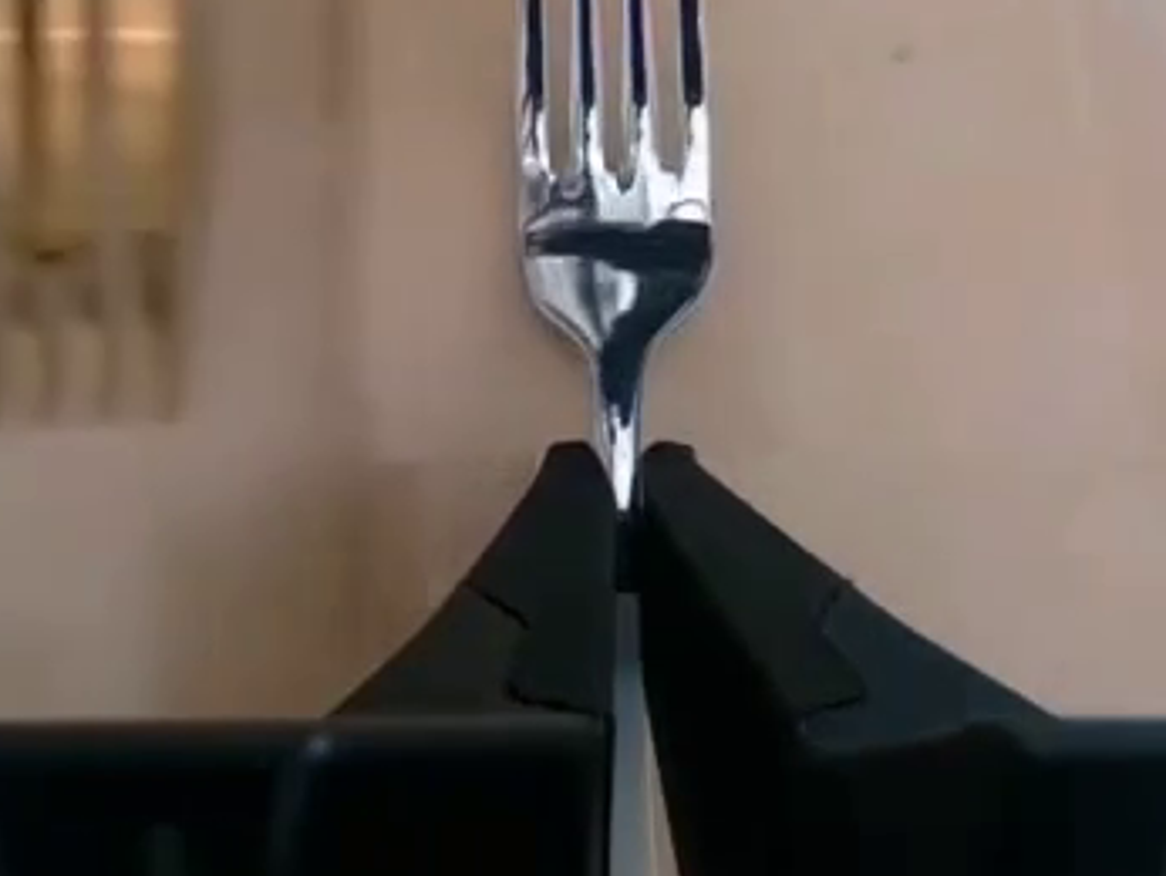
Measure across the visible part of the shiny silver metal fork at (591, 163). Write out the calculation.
Real size ≈ 2.1 cm
Endpoints: (522, 166), (710, 159)
Size in pixels = √((710 - 522)² + (166 - 159)²) = 188 px
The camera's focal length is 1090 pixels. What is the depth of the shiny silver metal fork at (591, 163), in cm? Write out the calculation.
Distance = focal length × real size / size in pixels = 1090 × 2.1 / 188 = 12.2 cm
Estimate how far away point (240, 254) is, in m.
0.12
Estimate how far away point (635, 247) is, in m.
0.12
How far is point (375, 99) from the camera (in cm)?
12.2
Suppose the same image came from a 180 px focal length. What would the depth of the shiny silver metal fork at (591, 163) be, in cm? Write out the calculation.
Distance = focal length × real size / size in pixels = 180 × 2.1 / 188 = 2.0 cm
